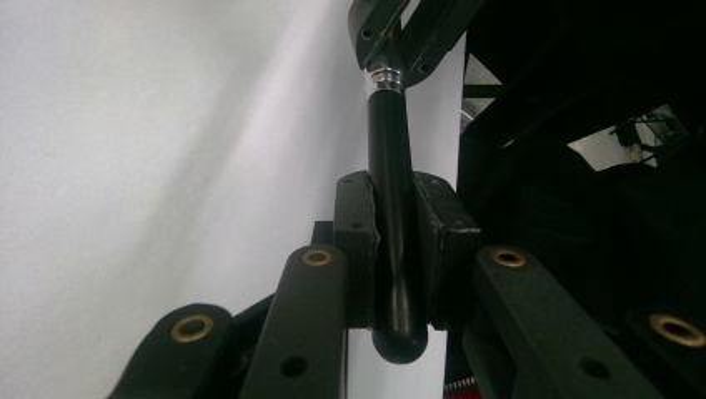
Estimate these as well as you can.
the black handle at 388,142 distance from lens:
107 mm
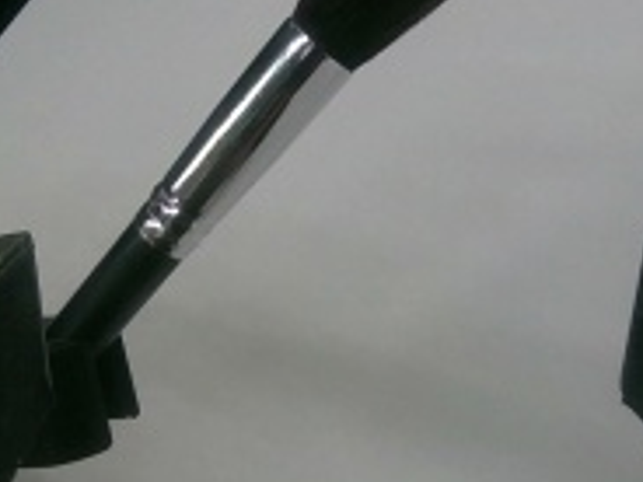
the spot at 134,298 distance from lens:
141 mm
